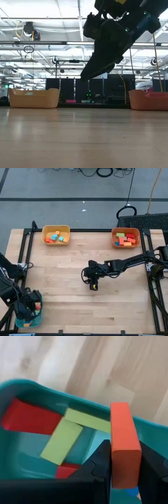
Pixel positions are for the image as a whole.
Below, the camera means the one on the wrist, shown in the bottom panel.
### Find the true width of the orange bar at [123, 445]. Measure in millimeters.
roughly 15mm

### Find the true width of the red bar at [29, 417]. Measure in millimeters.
roughly 30mm

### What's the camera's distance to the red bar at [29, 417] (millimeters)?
roughly 159mm

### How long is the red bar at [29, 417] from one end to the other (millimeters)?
roughly 61mm

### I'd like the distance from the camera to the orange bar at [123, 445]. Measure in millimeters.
roughly 76mm

